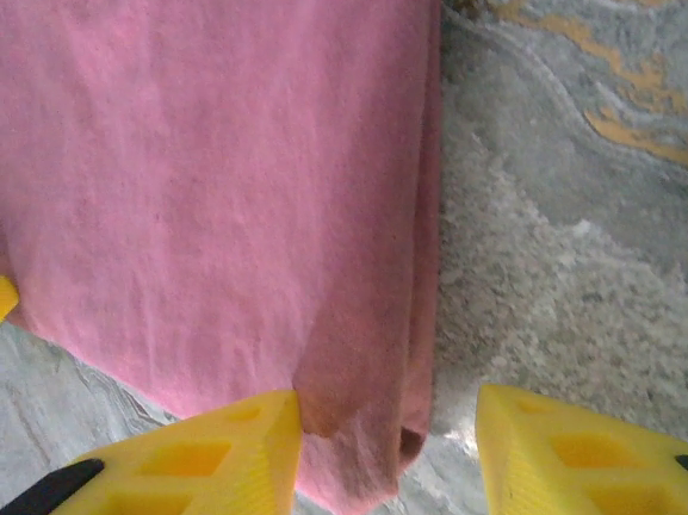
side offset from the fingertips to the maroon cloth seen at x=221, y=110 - 45 mm left
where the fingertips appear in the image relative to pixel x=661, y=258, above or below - below
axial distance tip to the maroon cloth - 59 mm
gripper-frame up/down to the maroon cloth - 48 mm up
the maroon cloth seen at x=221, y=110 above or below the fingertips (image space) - above
